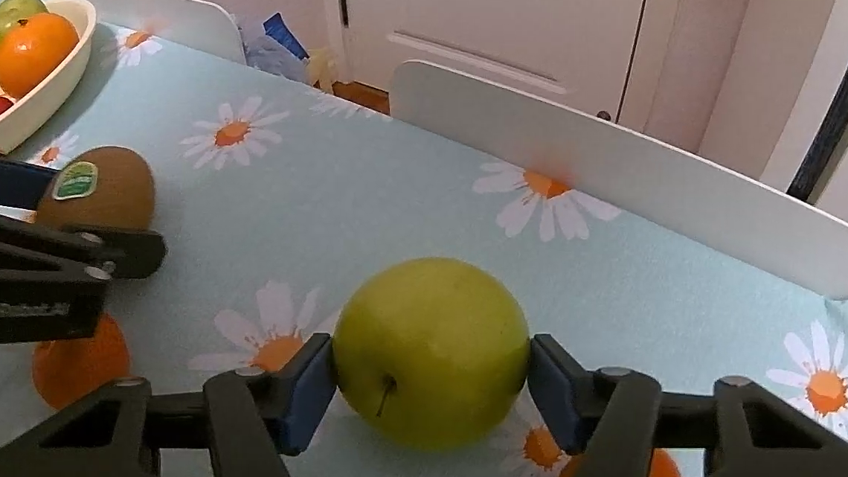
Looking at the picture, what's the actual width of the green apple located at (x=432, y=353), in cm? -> roughly 4.8 centimetres
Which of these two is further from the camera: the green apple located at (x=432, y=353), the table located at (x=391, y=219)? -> The farther one is the table.
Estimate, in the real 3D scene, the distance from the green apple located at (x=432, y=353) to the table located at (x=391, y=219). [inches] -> Best guess: 4.4 inches.
